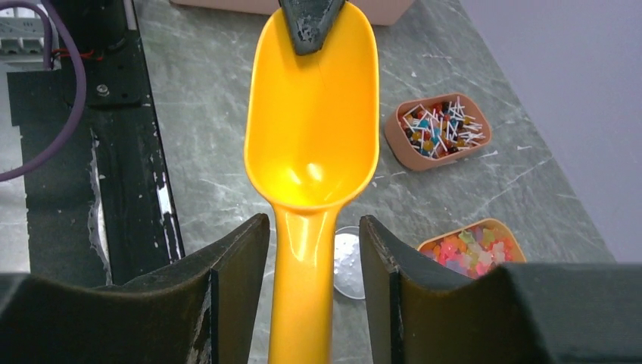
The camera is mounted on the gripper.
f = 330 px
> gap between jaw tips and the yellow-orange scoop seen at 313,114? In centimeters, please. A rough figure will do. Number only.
6
